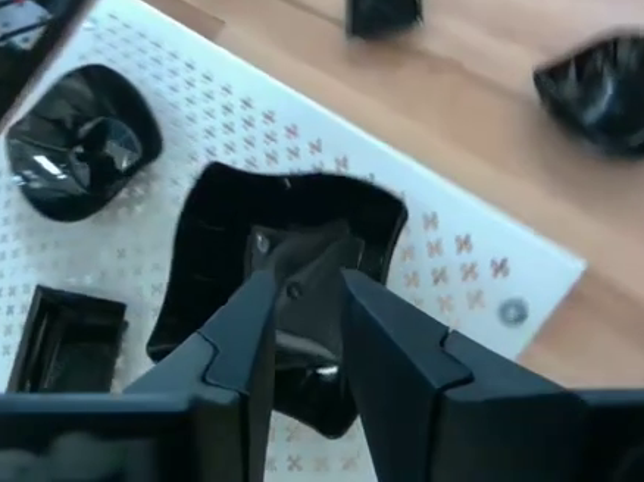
The square black dish near (74, 328) — how much sideways and how much up or down to line up? left by 111 mm and down by 83 mm
How far in front of the tool tip does the square black dish near (74, 328) sit along the approach axis, ignoring sideways offset? 110 mm
